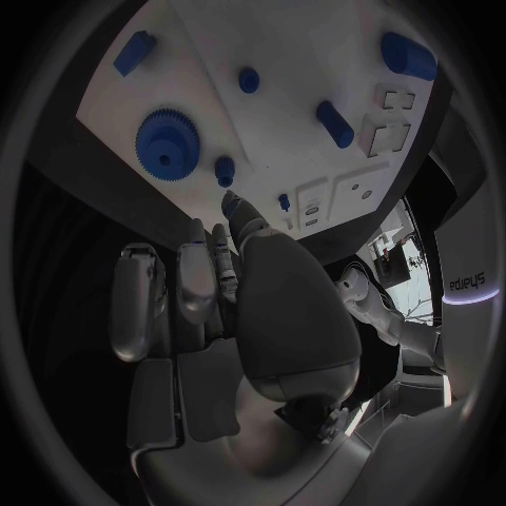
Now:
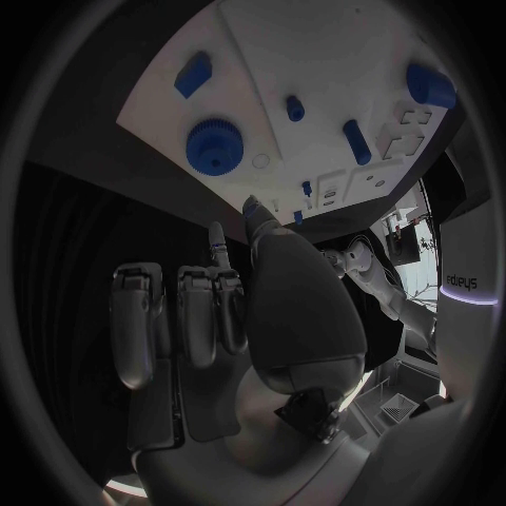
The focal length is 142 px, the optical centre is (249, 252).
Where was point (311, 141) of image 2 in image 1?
[279, 132]
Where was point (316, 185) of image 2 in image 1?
[295, 198]
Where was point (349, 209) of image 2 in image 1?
[335, 230]
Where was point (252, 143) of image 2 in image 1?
[211, 141]
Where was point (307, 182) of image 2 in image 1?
[284, 195]
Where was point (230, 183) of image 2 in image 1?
[193, 196]
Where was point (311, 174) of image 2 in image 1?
[287, 184]
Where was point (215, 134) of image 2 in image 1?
[163, 125]
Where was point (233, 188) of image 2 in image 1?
[197, 202]
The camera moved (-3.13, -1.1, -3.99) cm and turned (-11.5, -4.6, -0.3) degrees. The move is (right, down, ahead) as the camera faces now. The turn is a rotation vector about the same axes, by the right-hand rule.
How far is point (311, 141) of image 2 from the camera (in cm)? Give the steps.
Match in image 1: (279, 132)
Lens distortion: too large to triangulate
Depth ≈ 12.6 cm
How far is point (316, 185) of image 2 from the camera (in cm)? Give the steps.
Match in image 1: (295, 198)
Lens distortion: too large to triangulate
Depth ≈ 22.8 cm
